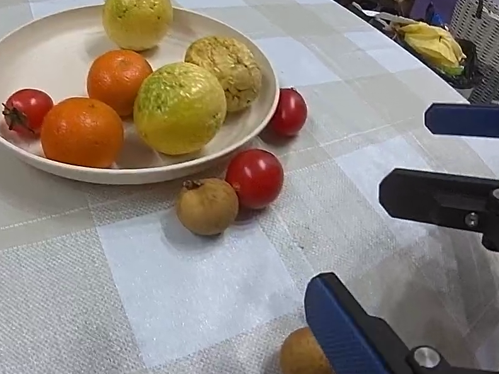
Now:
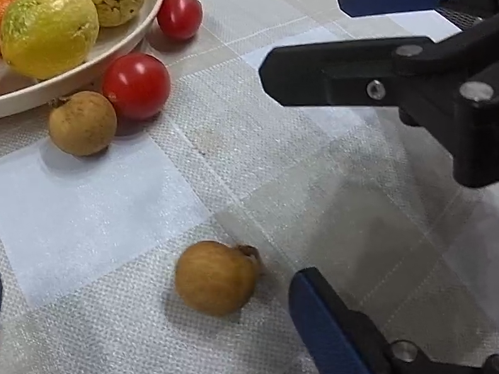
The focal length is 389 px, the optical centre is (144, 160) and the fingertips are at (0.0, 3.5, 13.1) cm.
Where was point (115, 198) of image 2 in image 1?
[227, 277]
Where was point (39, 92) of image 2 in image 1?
[173, 171]
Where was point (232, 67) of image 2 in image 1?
[327, 169]
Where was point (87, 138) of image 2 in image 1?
[216, 223]
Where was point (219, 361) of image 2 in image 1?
out of view
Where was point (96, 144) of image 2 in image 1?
[219, 228]
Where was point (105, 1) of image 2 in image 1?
[229, 89]
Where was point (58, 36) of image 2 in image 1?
[196, 122]
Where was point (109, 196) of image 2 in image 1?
[222, 274]
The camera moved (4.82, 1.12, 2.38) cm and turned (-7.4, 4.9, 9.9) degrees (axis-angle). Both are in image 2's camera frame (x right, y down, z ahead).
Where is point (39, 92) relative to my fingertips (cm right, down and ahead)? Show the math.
In image 1: (173, 171)
Lens distortion: small
Corrected for the turn = (173, 171) rotated by (7.4, -4.9, -9.9) degrees = (137, 119)
Shift in x = 137 − 39 = 98 px
Pixels from centre = 137 − 144 = -7 px
Depth = (focal length × move right − pixels from centre × move ahead) / shift = (389 × 4.82 − (-7) × 2.38) / 98 = (1874.98 − (-16.66)) / 98 = 1891.64 / 98 = 19.3 cm
Right of the camera ≈ -5.4 cm
Down from the camera ≈ -3.5 cm
From the fingertips = (right, down, depth) − fingertips = (-5.4, -3.5, 19.3) − (0.0, 3.5, 13.1) = (-5.4, -7.0, 6.2) cm
Would the fingertips close on that exact spot? no
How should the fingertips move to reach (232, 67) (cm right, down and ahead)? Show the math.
In image 1: (327, 169)
Lens distortion: too large to triangulate
Depth ≈ 23.0 cm
Right of the camera ≈ 5.4 cm
Down from the camera ≈ -5.7 cm
From the fingertips = (right, down, depth) − fingertips = (5.4, -5.7, 23.0) − (0.0, 3.5, 13.1) = (5.4, -9.2, 9.9) cm
Would the fingertips close on that exact spot? no
